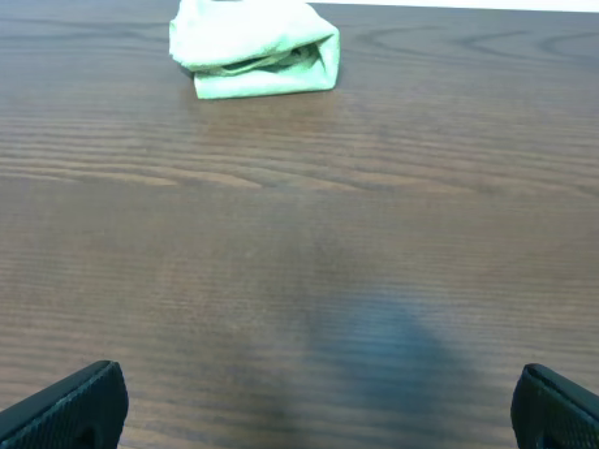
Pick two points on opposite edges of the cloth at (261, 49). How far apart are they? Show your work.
Real size: about 14.6 cm
Opposite edges: (169, 49), (339, 49)
Size in the image = 339 - 169 = 170 px
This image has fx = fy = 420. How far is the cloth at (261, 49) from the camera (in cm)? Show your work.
Depth = focal length * real size / size in the image = 420 * 14.6 / 170 = 36.1 cm
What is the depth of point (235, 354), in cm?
22.6
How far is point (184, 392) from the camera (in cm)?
21.3
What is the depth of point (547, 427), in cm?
8.1
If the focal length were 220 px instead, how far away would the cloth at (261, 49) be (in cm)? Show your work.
Depth = focal length * real size / size in the image = 220 * 14.6 / 170 = 18.9 cm
